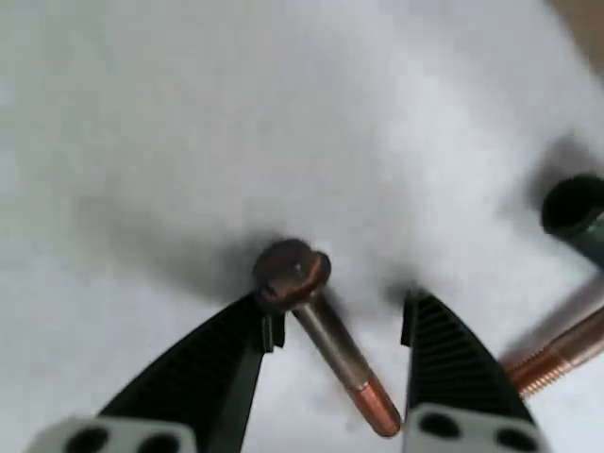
the copper bolt @ column 326, row 329 camera depth = 12.5 centimeters
lens-to-loose black sleeve @ column 573, row 203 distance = 11.6 centimeters
lens-to-surface at column 106, row 358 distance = 13.5 centimeters
camera range to the surface at column 146, row 52 = 10.3 centimeters
camera depth of the surface at column 229, row 51 = 10.3 centimeters
